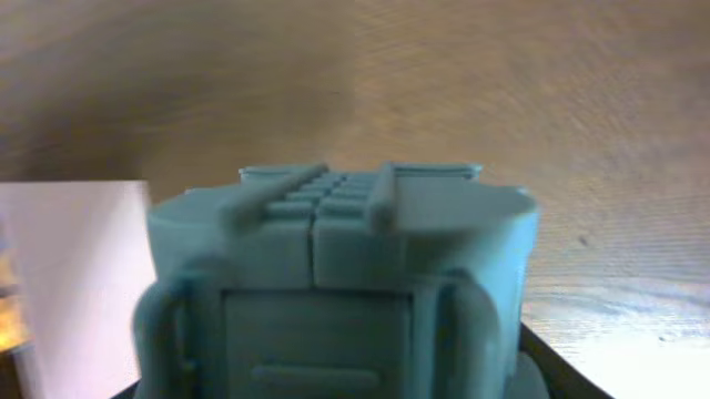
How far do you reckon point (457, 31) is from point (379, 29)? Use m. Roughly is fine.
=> 0.05 metres
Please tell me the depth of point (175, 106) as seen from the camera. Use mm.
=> 284 millimetres
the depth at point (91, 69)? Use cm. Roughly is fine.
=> 31 centimetres
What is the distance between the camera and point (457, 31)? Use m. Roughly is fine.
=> 0.22 metres
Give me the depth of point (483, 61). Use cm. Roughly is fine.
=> 22 centimetres
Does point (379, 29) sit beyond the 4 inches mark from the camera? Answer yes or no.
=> yes
